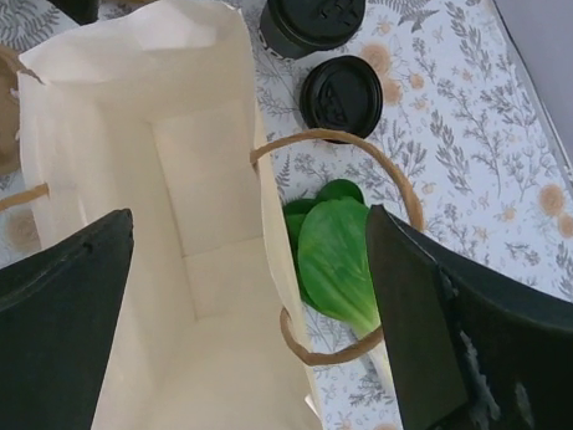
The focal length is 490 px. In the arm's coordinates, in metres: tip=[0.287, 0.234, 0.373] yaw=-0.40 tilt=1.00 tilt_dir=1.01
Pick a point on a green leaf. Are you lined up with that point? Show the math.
Green leaf: pixel (332, 245)
Going straight down, the gripper lands at: (167, 214)
Offset right in the image: about 0.152 m
Offset up in the image: about -0.028 m
Image right, in the arm's axes = (cos(yaw), sin(yaw)) = (cos(-0.40), sin(-0.40)) = (0.921, -0.389)
Image up, in the arm's axes = (-sin(yaw), cos(yaw)) = (0.389, 0.921)
Move = offset right * image right + offset up * image up = 0.152 * (0.921, -0.389) + (-0.028) * (0.389, 0.921) = (0.129, -0.085) m
New position = tip + move = (0.287, 0.234) + (0.129, -0.085) = (0.416, 0.149) m
Length of the move = sqrt(0.129^2 + (-0.085)^2) = 0.154 m
Lined up (within 0.02 m)? 0.154 >= 0.02, so no
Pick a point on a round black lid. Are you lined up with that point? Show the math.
Round black lid: pixel (341, 91)
Going straight down, the gripper lands at: (167, 214)
Offset right in the image: about 0.179 m
Offset up in the image: about 0.131 m
Image right, in the arm's axes = (cos(yaw), sin(yaw)) = (cos(-0.40), sin(-0.40)) = (0.921, -0.389)
Image up, in the arm's axes = (-sin(yaw), cos(yaw)) = (0.389, 0.921)
Move = offset right * image right + offset up * image up = 0.179 * (0.921, -0.389) + 0.131 * (0.389, 0.921) = (0.216, 0.051) m
New position = tip + move = (0.287, 0.234) + (0.216, 0.051) = (0.503, 0.285) m
Length of the move = sqrt(0.216^2 + 0.051^2) = 0.222 m
Lined up (within 0.02 m)? 0.222 >= 0.02, so no
